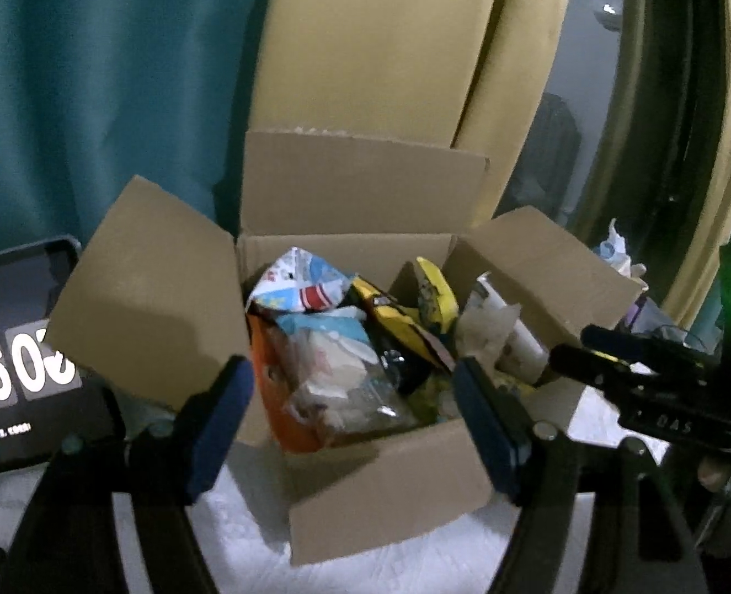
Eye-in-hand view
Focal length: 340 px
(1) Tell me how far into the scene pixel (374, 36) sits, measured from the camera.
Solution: 216 mm
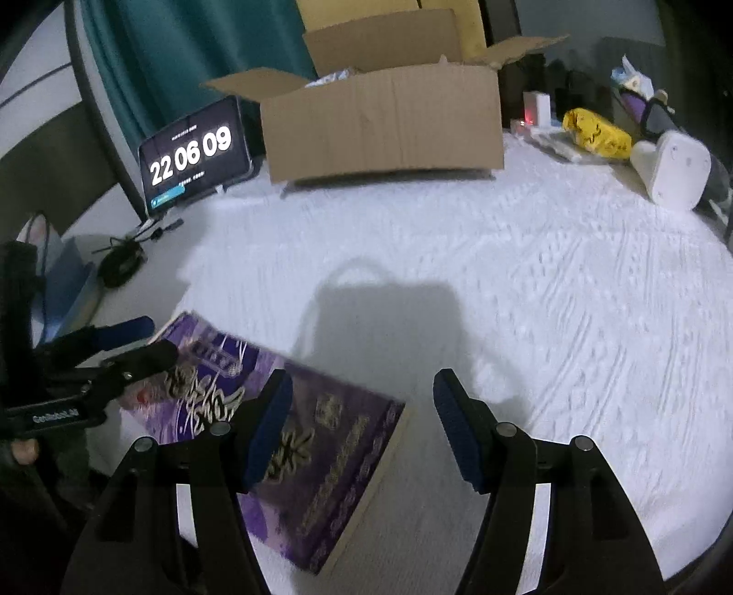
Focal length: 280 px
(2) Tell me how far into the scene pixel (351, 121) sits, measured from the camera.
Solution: 248 mm
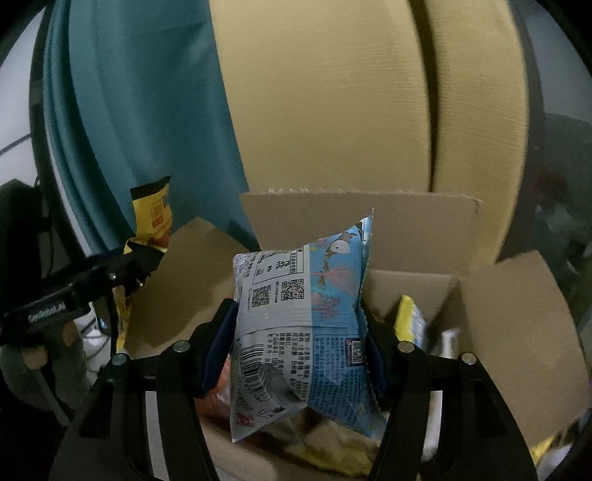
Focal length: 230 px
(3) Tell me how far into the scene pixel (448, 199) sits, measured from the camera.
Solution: 173 mm
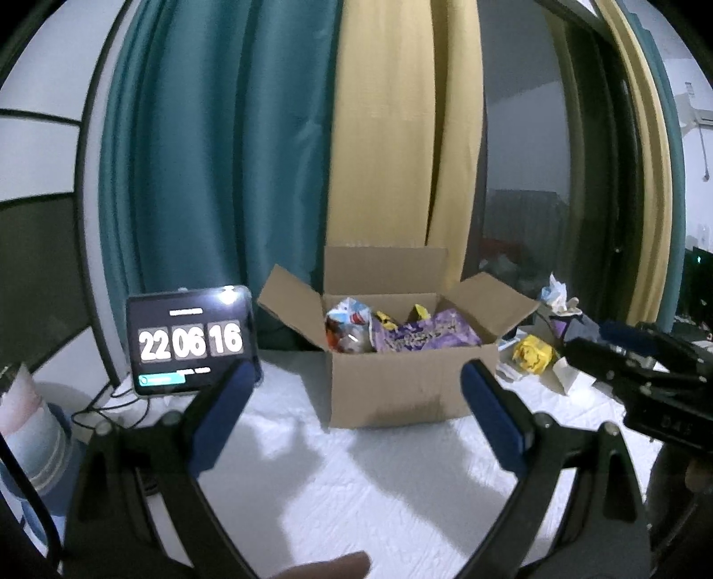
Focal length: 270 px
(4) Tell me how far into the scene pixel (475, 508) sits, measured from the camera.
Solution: 228 mm
